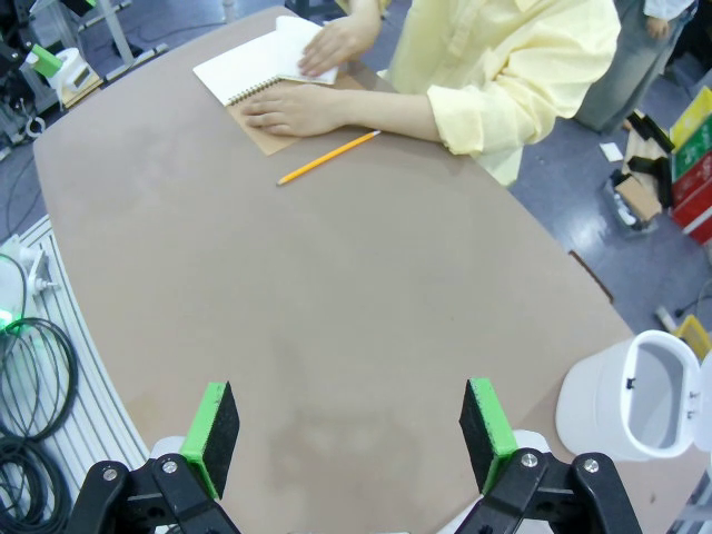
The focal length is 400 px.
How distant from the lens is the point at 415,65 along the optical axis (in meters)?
0.672

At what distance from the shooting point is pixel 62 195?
20.80 inches

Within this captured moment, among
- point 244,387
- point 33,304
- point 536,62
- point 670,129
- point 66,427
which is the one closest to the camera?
point 244,387

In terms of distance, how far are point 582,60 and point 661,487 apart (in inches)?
24.28

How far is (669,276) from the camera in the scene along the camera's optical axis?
5.111ft

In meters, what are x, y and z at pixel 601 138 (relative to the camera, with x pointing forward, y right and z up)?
(1.869, 1.365, 0.770)

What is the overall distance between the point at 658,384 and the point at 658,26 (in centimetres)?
145.9

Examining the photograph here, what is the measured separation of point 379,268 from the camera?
0.503 metres

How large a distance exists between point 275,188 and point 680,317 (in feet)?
6.334

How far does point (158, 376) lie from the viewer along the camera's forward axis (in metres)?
0.435

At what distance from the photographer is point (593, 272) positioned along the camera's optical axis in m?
1.546

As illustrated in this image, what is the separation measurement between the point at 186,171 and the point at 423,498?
53.8cm

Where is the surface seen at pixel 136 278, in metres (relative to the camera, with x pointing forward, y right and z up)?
(0.481, -0.290, -0.002)

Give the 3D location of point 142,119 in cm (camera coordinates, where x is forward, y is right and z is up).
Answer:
(59.1, -36.5, 27.0)

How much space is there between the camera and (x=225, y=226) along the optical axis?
516 millimetres

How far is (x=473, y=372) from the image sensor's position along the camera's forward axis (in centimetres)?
45.8

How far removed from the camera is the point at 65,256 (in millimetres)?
487

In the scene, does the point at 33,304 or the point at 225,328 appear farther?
the point at 33,304

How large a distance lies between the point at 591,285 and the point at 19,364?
0.972m

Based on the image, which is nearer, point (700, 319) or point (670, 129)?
point (700, 319)

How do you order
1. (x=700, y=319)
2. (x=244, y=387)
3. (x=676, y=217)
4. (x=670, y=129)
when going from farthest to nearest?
(x=670, y=129) → (x=676, y=217) → (x=700, y=319) → (x=244, y=387)

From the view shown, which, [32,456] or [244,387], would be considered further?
[32,456]

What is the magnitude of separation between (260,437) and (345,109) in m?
0.451
